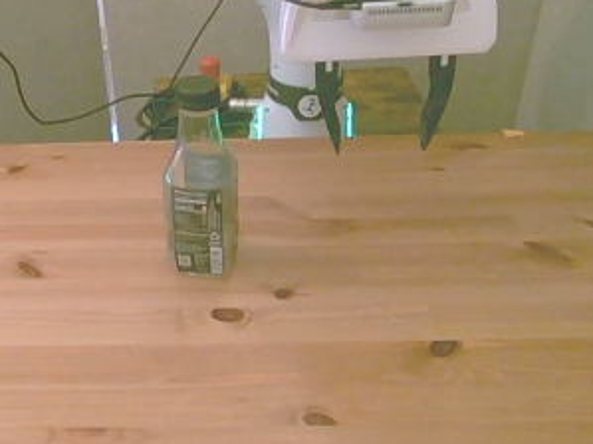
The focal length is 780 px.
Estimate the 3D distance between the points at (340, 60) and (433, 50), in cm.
8.3
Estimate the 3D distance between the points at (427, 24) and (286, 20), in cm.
12.6
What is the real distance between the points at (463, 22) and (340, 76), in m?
0.117
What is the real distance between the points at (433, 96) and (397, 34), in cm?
7.3
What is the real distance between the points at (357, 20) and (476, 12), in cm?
10.5
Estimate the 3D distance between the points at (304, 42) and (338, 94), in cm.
6.2
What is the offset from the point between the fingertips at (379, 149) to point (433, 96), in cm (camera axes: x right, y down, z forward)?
4.2, -4.8, -3.6
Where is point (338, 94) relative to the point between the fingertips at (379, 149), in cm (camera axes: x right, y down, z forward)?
-4.8, -5.0, -3.5
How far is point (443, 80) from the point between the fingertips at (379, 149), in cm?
9.0
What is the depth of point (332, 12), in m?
0.698
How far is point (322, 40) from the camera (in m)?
0.706
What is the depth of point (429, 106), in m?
0.738
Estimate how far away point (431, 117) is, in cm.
74.3
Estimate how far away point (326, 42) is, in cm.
70.7
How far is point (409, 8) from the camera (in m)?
0.695
